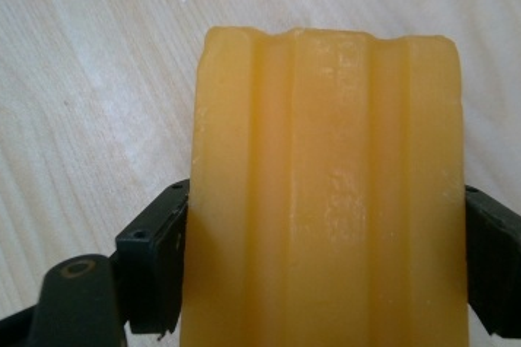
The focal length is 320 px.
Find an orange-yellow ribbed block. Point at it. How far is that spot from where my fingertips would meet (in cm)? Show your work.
Where the fingertips would meet: at (312, 190), depth ≈ 11.2 cm
Orange-yellow ribbed block: at (324, 266), depth ≈ 7.5 cm
Ahead = object depth − fingertip depth = 7.5 − 11.2 = -3.7 cm
Right of the fingertips ≈ 0.0 cm
Down from the fingertips ≈ 1.6 cm
Total distance = √(ahead² + right² + down²) = √((-3.7)² + 0.0² + 1.6²) = 4.0 cm
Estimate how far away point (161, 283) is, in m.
0.067
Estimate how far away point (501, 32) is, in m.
0.128
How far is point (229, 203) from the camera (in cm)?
7.7
